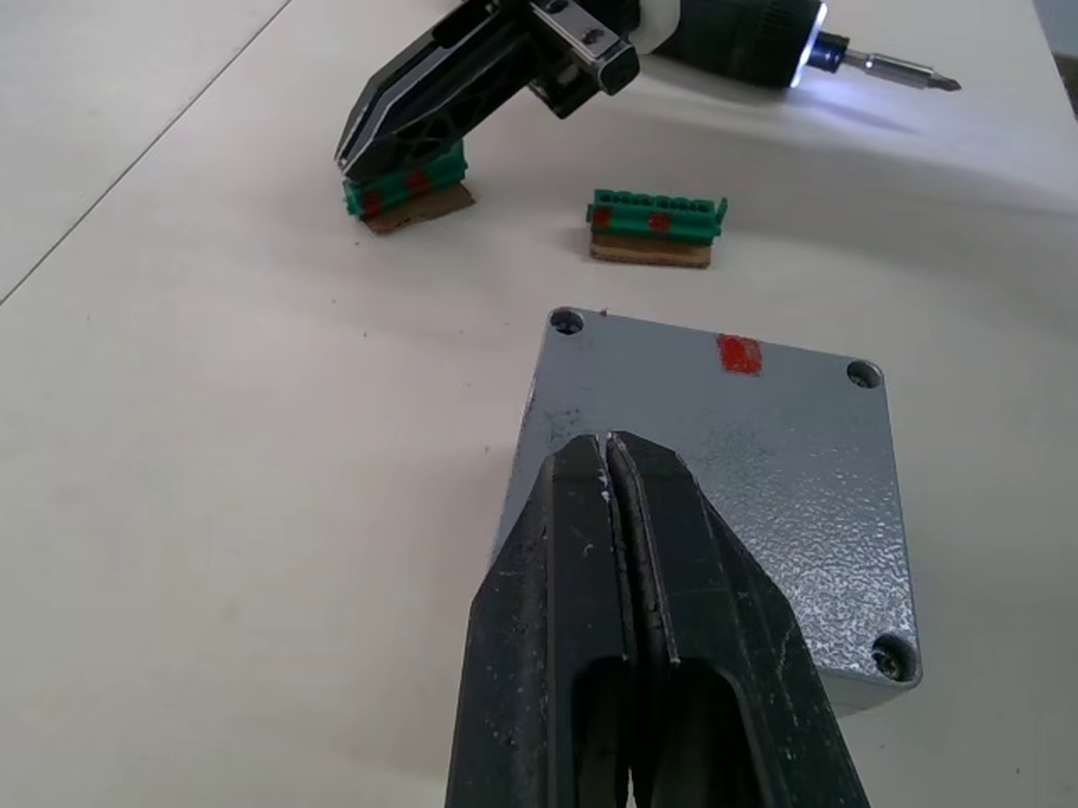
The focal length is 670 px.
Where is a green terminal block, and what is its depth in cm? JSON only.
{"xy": [619, 211], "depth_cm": 21.7}
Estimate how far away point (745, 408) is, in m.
0.135
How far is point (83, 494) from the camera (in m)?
0.167
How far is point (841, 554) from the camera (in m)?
0.118
